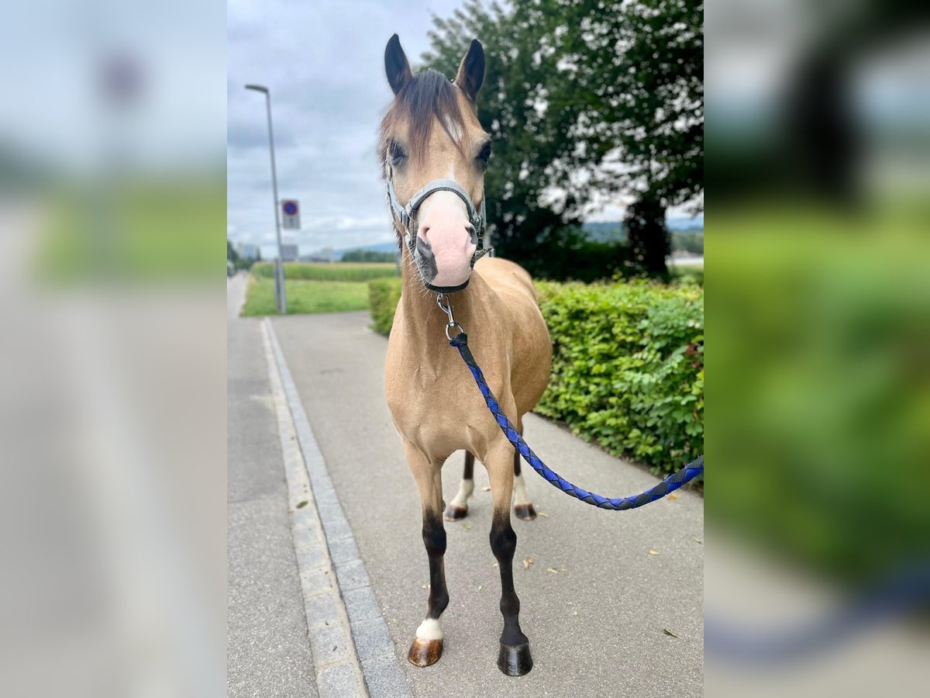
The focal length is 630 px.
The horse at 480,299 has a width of 42 centimetres.
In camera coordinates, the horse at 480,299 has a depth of 181 centimetres.
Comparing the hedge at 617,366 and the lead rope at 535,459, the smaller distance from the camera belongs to the lead rope.
